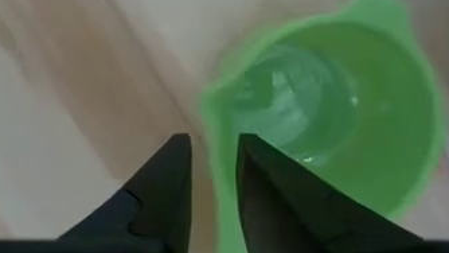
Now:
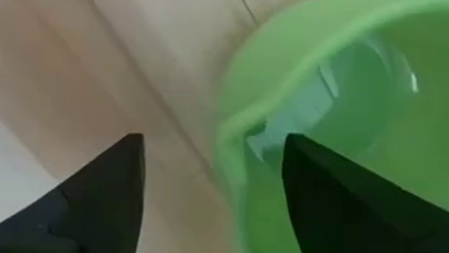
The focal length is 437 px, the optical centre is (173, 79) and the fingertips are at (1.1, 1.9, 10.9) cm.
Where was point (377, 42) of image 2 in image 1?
[308, 51]
